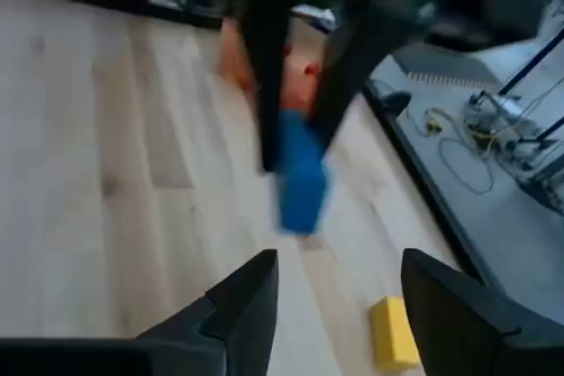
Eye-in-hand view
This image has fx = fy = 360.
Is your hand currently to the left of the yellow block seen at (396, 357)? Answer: yes
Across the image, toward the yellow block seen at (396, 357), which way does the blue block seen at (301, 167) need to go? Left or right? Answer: right
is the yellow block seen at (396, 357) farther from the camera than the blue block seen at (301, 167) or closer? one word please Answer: farther
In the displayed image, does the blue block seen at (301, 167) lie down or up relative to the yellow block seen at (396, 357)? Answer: up
